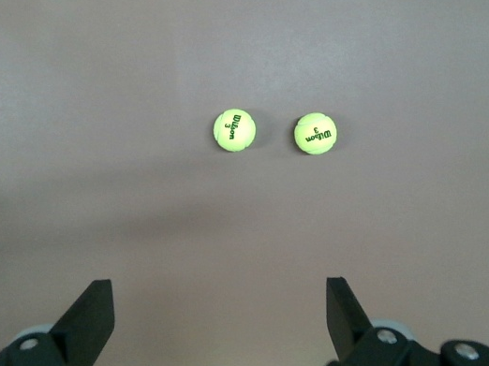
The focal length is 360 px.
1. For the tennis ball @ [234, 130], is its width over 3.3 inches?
nope
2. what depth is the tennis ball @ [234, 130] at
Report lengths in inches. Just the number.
22.4
